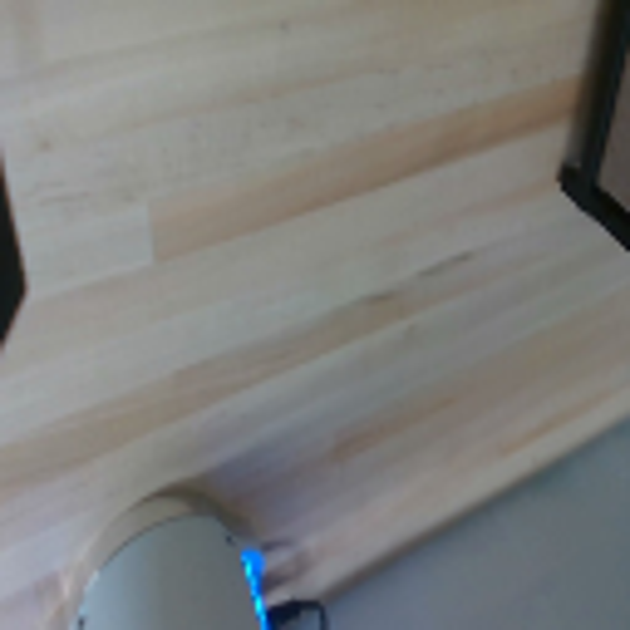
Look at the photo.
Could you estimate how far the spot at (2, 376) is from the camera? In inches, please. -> 13.9 inches
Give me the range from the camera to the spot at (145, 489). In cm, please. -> 43.3 centimetres
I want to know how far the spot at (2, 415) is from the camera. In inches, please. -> 14.3 inches
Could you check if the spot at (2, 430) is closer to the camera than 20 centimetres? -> no
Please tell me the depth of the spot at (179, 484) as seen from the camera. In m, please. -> 0.448 metres
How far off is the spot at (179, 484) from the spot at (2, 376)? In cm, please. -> 14.1 centimetres
